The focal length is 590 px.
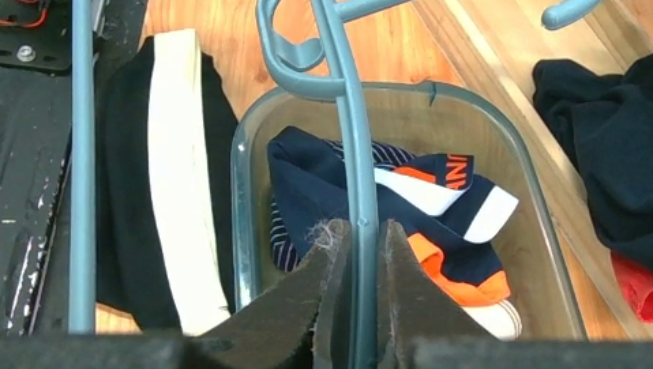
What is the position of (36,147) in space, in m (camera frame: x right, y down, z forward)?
(-0.232, -0.030, 0.500)

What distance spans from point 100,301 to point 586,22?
24.60 inches

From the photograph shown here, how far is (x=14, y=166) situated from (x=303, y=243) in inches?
9.72

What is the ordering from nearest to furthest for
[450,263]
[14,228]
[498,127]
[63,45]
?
[450,263] < [14,228] < [498,127] < [63,45]

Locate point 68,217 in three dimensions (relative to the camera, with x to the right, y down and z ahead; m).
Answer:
(-0.200, 0.025, 0.485)

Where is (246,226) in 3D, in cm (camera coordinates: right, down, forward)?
(-5.3, 2.9, 41.2)

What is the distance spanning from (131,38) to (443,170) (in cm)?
33.2

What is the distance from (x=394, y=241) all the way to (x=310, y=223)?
0.950 ft

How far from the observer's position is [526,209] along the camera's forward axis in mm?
475

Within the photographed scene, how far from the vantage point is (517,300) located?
1.578 ft

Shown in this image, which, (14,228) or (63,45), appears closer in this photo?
(14,228)

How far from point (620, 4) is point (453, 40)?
238 millimetres

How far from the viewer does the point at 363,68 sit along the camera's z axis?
0.605m

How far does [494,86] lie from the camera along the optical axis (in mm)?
578

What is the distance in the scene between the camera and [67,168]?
1.676 ft

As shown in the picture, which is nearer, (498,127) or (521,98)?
(498,127)

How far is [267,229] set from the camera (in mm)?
472

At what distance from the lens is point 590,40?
69.0cm

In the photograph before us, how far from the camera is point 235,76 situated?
570 millimetres

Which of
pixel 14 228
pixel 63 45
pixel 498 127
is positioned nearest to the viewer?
pixel 14 228

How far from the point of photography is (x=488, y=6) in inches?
26.73

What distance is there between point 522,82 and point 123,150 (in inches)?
16.41

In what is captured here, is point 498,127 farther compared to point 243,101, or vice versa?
point 243,101
